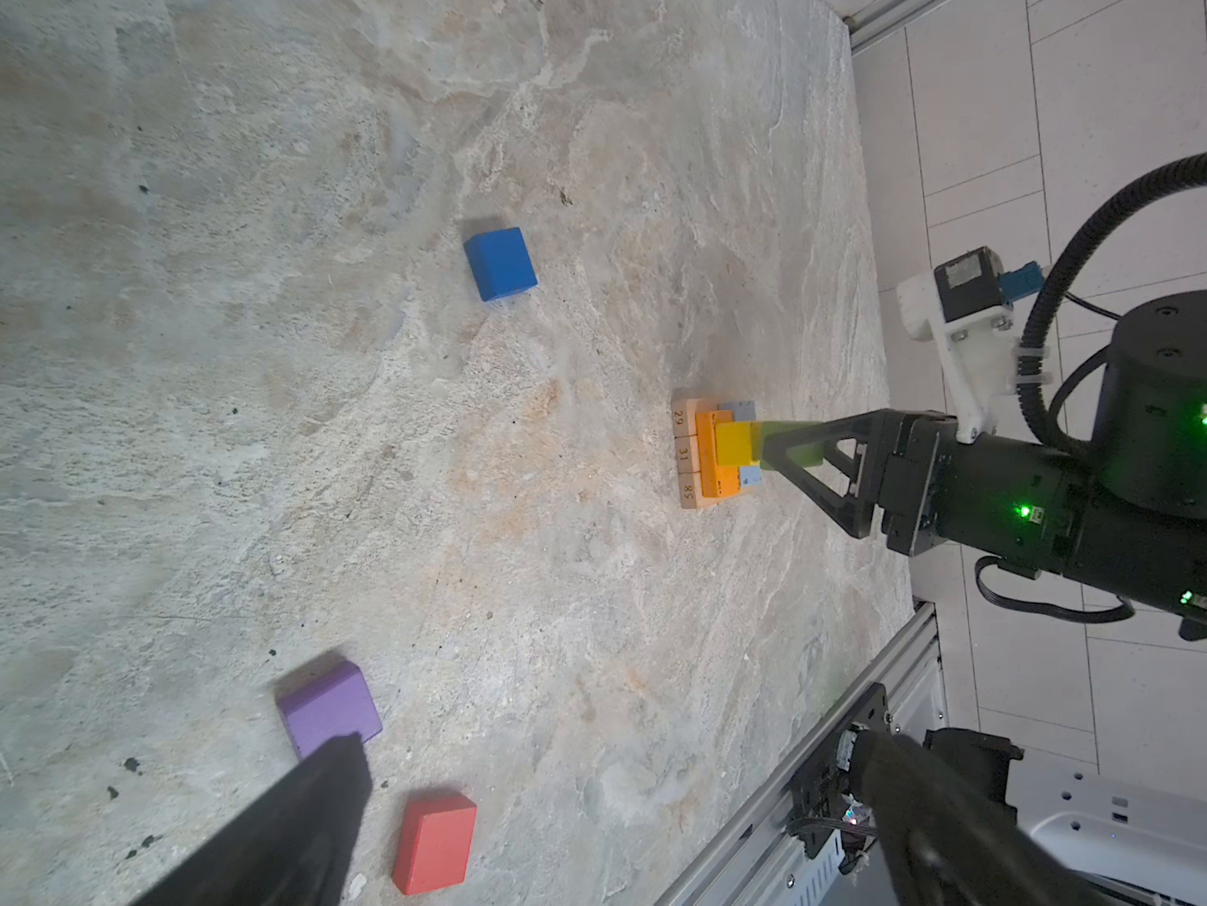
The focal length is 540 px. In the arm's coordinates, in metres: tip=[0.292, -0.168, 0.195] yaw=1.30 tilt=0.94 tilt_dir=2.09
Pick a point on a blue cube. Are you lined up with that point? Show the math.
Blue cube: at (498, 253)
Going straight down, the gripper lands at: (302, 634)
Offset right in the image ≈ 0.074 m
Offset up in the image ≈ 0.176 m
Image right, in the arm's axes = (cos(yaw), sin(yaw)) = (cos(1.30), sin(1.30)) = (0.267, 0.964)
Image up, in the arm's axes = (-sin(yaw), cos(yaw)) = (-0.964, 0.267)
Move = offset right × image right + offset up × image up = 0.074 × (0.267, 0.964) + 0.176 × (-0.964, 0.267) = (-0.150, 0.118) m
New position = tip + move = (0.292, -0.168) + (-0.150, 0.118) = (0.142, -0.050) m
Distance to move = √((-0.150)² + 0.118²) = 0.191 m
Lined up (within 0.02 m)? 0.191 ≥ 0.02, so no
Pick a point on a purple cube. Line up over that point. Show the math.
Purple cube: at (332, 708)
Going straight down, the gripper lands at: (302, 634)
Offset right in the image ≈ 0.009 m
Offset up in the image ≈ -0.026 m
Image right, in the arm's axes = (cos(yaw), sin(yaw)) = (cos(1.30), sin(1.30)) = (0.267, 0.964)
Image up, in the arm's axes = (-sin(yaw), cos(yaw)) = (-0.964, 0.267)
Move = offset right × image right + offset up × image up = 0.009 × (0.267, 0.964) + (-0.026) × (-0.964, 0.267) = (0.027, 0.002) m
New position = tip + move = (0.292, -0.168) + (0.027, 0.002) = (0.319, -0.166) m
Distance to move = √(0.027² + 0.002²) = 0.027 m
Lined up to begin with (within 0.02 m)? 0.027 ≥ 0.02, so no
